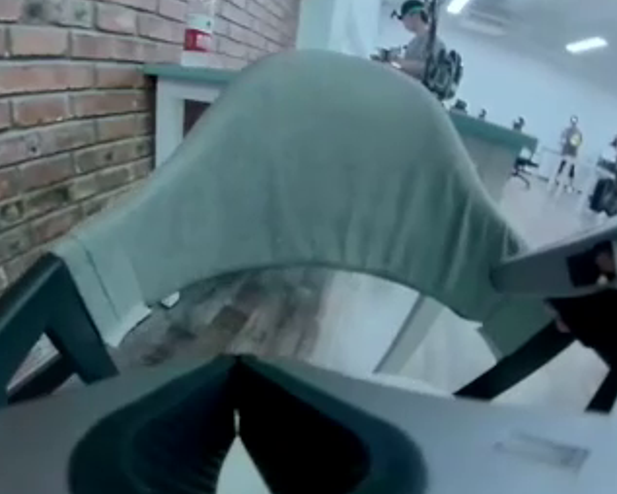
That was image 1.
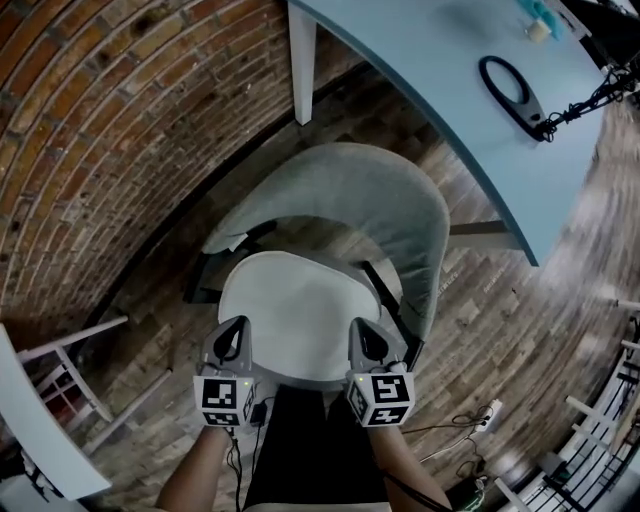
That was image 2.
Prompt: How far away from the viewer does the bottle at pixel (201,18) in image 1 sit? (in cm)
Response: 51.2 cm.

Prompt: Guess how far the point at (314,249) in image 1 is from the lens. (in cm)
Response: 37.7 cm.

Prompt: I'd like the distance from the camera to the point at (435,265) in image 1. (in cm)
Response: 38.2 cm.

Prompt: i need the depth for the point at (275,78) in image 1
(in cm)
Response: 28.1 cm.

